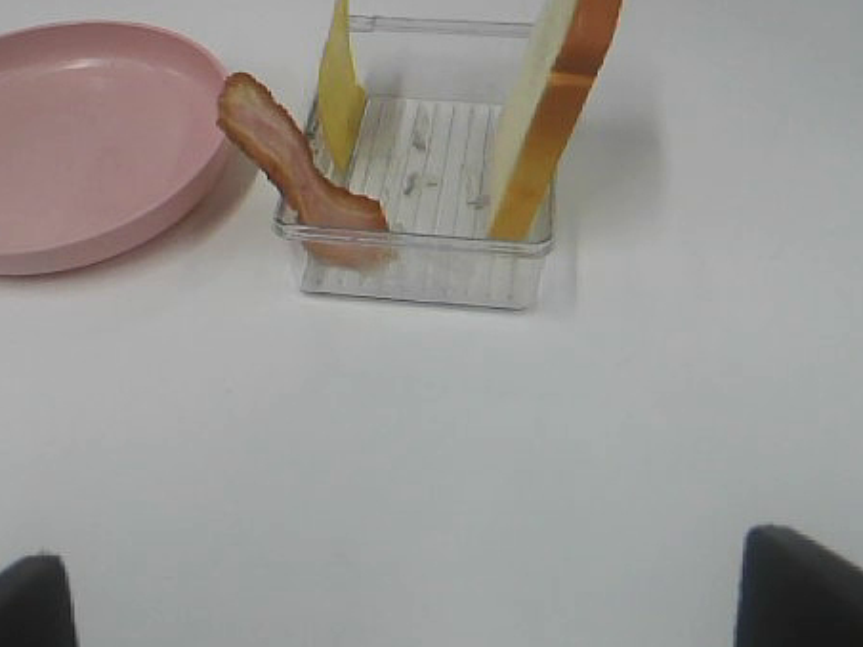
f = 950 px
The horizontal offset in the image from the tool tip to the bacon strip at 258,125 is 5.4 centimetres to the left.
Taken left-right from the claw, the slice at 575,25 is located 8.4 centimetres to the right.
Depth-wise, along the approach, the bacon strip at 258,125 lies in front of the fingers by 34.9 centimetres.
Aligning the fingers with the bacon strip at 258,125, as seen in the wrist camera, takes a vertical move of 1.6 centimetres up.
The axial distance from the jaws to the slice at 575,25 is 32.4 centimetres.
